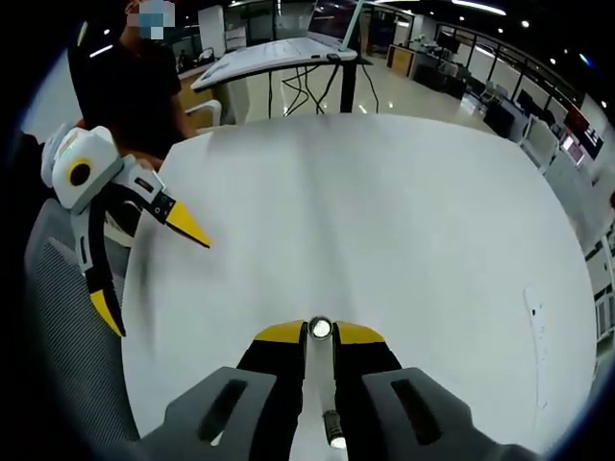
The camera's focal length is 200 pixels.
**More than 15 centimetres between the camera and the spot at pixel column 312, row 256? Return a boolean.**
True

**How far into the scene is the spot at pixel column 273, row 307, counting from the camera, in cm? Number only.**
18

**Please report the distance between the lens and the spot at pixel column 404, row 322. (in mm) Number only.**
175

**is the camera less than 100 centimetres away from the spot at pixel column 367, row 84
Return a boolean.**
False

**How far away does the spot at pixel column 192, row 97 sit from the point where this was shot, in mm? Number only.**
1249

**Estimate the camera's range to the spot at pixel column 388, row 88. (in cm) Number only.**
264

